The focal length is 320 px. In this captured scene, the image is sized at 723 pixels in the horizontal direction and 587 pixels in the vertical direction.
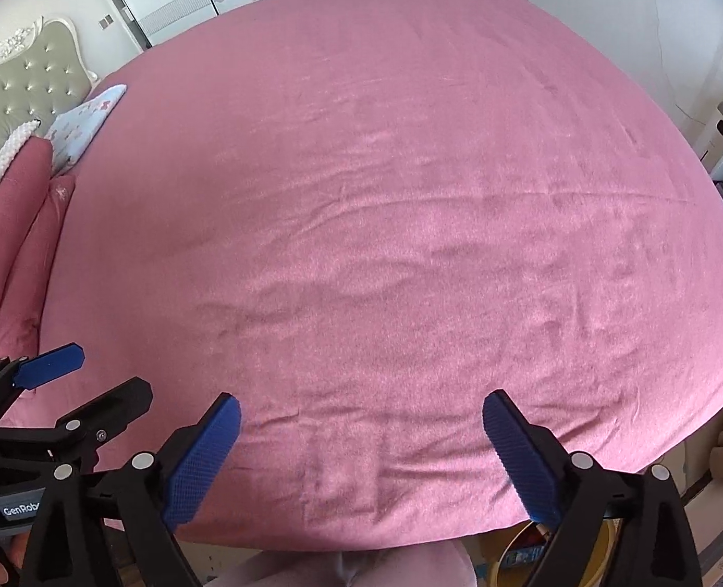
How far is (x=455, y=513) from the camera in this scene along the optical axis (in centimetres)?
24.7

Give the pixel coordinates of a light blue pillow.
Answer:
[86, 118]

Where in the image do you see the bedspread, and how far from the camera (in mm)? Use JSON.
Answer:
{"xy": [387, 190], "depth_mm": 403}

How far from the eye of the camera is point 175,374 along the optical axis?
0.36 metres

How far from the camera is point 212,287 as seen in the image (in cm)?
39.8

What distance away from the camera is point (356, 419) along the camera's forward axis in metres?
0.30

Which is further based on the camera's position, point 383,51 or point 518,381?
point 383,51

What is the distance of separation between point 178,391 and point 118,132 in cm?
86.3

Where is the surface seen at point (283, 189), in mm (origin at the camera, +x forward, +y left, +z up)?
(437, 111, 150)

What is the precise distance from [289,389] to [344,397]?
62 millimetres

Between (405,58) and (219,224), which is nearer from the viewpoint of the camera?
(219,224)

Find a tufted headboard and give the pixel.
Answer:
[7, 98]

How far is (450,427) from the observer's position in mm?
282

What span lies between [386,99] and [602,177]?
0.38 metres

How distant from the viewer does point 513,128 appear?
0.42 meters

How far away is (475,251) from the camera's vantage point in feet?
1.17

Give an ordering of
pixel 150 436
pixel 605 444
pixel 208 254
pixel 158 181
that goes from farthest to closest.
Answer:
pixel 158 181 → pixel 208 254 → pixel 150 436 → pixel 605 444

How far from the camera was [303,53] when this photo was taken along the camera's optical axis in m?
0.60

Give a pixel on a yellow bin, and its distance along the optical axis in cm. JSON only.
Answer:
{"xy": [513, 560], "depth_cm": 49.2}

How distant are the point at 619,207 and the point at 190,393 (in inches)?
25.14

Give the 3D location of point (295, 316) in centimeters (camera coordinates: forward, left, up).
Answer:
(35.9, 7.5, -2.6)
